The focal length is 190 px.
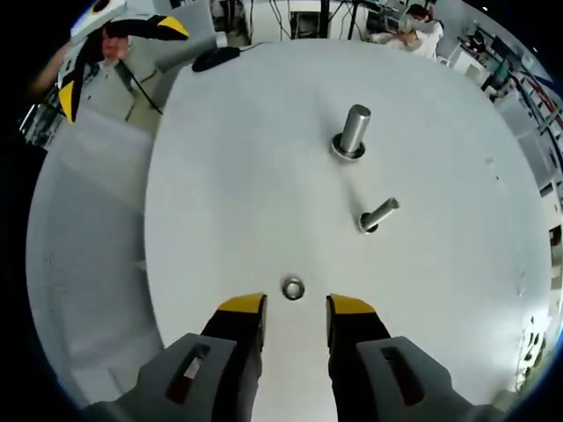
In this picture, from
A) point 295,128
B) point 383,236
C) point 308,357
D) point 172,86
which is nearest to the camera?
point 308,357

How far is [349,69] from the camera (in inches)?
10.13

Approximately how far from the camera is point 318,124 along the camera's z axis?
0.684 ft

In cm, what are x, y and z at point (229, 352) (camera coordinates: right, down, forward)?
(-2.3, 5.2, 5.4)

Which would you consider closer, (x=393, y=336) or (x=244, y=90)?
(x=393, y=336)

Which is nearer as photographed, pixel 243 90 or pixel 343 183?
pixel 343 183

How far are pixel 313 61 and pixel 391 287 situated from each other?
38.5 centimetres

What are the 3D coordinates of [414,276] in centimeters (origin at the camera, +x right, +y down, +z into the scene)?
(12.7, 6.2, 15.0)

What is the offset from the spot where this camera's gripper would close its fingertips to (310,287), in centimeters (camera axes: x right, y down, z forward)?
(1.5, 0.1, 2.8)

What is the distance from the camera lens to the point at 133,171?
0.202 m

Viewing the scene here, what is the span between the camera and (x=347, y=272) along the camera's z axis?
6.14 inches

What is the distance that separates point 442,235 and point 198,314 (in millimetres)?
274

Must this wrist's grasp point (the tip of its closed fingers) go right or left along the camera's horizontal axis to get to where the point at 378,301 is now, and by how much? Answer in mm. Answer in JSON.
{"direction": "right", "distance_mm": 79}

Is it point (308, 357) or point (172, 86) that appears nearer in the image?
point (308, 357)

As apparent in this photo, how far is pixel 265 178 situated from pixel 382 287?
0.517ft

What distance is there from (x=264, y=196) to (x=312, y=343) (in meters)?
0.146

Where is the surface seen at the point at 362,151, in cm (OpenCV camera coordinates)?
(7.6, -6.6, 17.5)

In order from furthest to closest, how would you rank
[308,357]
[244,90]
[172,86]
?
[172,86]
[244,90]
[308,357]

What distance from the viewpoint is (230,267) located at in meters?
0.160

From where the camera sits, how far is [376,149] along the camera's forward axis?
0.196m

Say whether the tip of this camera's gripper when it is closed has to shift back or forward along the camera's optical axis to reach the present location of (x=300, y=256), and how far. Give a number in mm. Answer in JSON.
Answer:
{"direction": "forward", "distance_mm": 36}

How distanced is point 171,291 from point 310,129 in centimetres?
23.8

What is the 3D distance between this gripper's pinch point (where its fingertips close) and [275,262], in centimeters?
4.4

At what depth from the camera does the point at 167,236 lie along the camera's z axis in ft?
0.560

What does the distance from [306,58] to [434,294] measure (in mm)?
436

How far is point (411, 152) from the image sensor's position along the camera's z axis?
19.5cm

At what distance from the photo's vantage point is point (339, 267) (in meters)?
0.158
